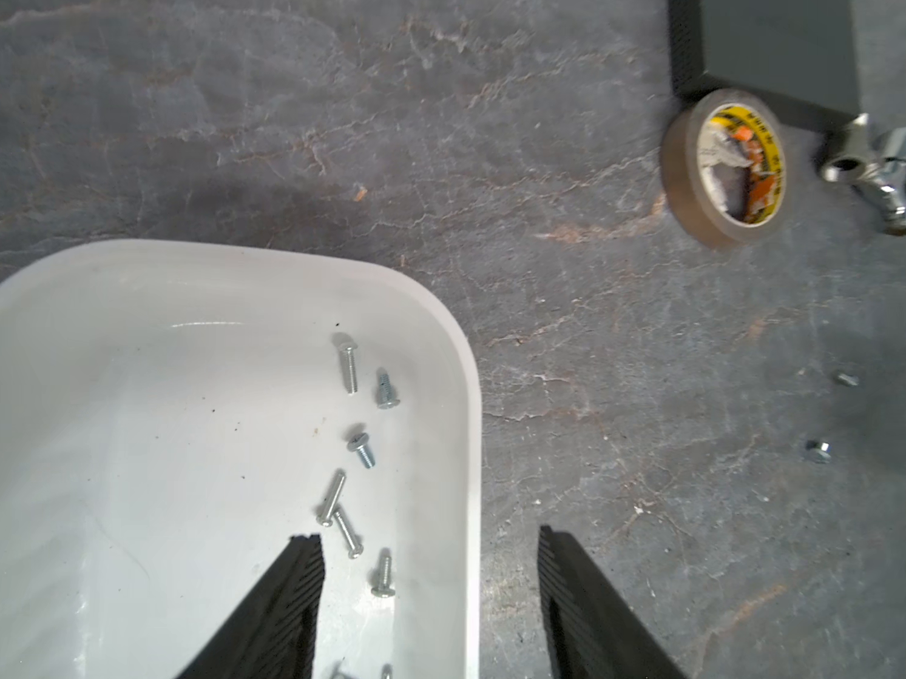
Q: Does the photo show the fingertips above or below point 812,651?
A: above
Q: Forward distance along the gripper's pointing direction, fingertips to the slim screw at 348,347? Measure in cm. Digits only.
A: 11.4
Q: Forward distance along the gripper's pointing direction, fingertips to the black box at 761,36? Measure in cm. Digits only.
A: 27.2
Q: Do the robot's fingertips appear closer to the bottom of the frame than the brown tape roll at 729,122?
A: yes
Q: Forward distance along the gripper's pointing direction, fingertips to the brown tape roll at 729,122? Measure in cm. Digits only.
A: 24.9
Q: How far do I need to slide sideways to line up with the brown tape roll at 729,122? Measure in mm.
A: 211 to the right
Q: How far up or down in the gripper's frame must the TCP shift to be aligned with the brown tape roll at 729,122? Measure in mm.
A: 82 up
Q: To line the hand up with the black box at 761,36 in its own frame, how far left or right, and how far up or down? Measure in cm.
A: 23.2 to the right, 13.2 up
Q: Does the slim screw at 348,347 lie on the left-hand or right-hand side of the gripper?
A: left
